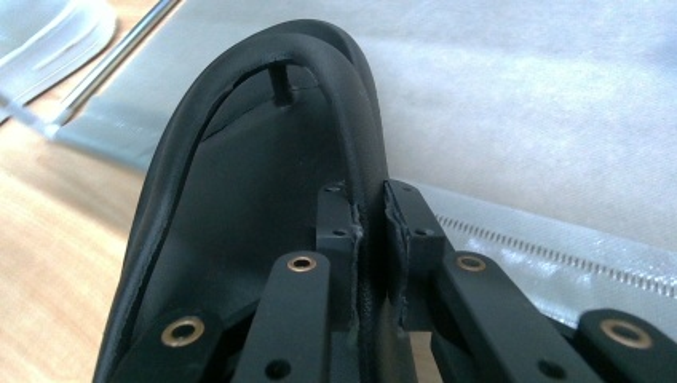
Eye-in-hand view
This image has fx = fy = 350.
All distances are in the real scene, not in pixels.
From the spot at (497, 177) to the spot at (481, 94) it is 5.3 cm.
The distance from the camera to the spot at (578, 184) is 15.1 cm.
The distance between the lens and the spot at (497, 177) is 16.1 cm.
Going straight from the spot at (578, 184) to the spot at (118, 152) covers 26.5 cm.
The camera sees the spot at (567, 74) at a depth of 18.0 cm.
